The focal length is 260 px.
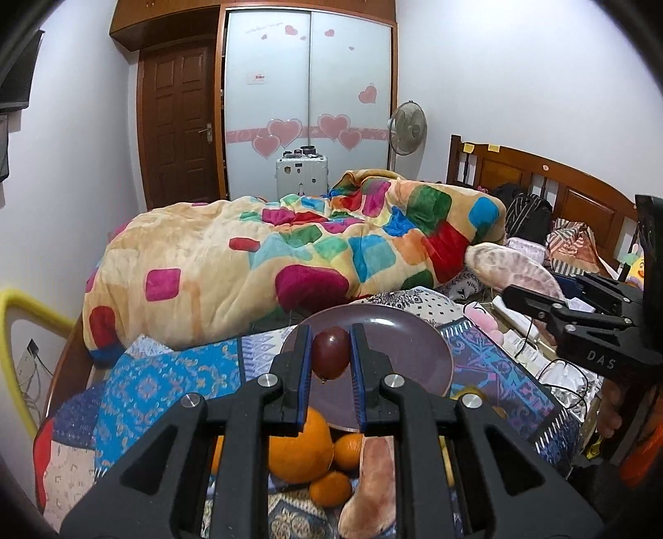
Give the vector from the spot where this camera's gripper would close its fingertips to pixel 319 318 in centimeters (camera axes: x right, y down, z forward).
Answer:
(-1.7, 3.3, 20.3)

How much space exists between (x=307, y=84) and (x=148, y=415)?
2.184 metres

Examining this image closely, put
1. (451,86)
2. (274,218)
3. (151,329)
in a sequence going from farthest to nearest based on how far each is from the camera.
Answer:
(451,86) → (274,218) → (151,329)

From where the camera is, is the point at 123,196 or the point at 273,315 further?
the point at 123,196

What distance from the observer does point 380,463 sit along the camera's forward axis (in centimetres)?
14.5

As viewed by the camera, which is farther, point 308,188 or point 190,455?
point 308,188

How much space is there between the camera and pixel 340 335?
112 millimetres

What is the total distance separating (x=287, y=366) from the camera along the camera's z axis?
0.085m

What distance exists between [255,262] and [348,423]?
40.8 centimetres

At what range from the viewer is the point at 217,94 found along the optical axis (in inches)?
56.56

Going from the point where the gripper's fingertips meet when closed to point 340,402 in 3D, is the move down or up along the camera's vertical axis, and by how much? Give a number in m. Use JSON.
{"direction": "down", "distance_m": 0.101}

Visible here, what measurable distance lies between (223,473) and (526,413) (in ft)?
1.010

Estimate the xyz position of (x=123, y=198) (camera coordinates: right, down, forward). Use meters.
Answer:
(-1.924, -0.634, 1.694)

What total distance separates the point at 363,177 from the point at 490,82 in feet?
3.592

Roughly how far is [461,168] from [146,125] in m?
2.831

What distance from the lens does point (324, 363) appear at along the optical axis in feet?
0.344

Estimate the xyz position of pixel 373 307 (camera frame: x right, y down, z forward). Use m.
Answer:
(0.058, 0.057, 0.351)

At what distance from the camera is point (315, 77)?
5.362 feet

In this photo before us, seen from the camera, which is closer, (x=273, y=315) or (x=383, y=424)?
(x=383, y=424)

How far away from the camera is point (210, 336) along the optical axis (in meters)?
0.439

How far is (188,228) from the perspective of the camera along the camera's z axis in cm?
68.4

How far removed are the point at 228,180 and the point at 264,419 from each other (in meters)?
2.075

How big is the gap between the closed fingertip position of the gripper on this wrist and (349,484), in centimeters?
13.3

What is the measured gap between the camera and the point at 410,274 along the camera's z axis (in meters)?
0.597

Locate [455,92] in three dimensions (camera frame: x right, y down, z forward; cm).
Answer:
(84.7, -120.8, 130.0)

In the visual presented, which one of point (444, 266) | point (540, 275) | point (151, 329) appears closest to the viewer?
point (540, 275)

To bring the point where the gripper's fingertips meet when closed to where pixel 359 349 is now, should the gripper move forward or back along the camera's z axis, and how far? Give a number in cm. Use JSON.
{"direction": "back", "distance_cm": 3.5}
